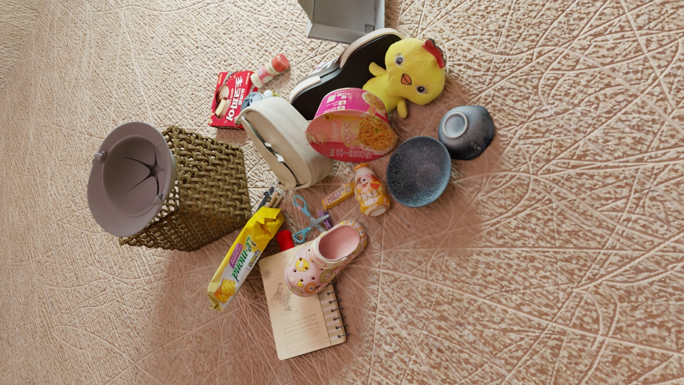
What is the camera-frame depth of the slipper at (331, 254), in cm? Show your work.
Edge pixels: (290, 290), (362, 226)
Real size across the line of sight ≈ 19.5 cm
Size in pixels = √((362 − 290)² + (290 − 226)²) = 96 px
Focal length ≈ 490 px
Depth = focal length × real size / size in pixels = 490 × 19.5 / 96 = 99.5 cm
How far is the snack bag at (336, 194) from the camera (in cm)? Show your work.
Edge pixels: (322, 204), (355, 185)
Real size across the line of sight ≈ 8.3 cm
Size in pixels = √((355 − 322)² + (204 − 185)²) = 38 px
Depth = focal length × real size / size in pixels = 490 × 8.3 / 38 = 107.0 cm
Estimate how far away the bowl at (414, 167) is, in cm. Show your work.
Edge pixels: (418, 136), (418, 207)
Real size across the line of sight ≈ 13.5 cm
Size in pixels = 207 − 136 = 71 px
Depth = focal length × real size / size in pixels = 490 × 13.5 / 71 = 93.2 cm
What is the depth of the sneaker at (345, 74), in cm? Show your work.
Edge pixels: (296, 109), (400, 34)
Real size across the line of sight ≈ 28.2 cm
Size in pixels = √((400 − 296)² + (109 − 34)²) = 128 px
Depth = focal length × real size / size in pixels = 490 × 28.2 / 128 = 108.0 cm
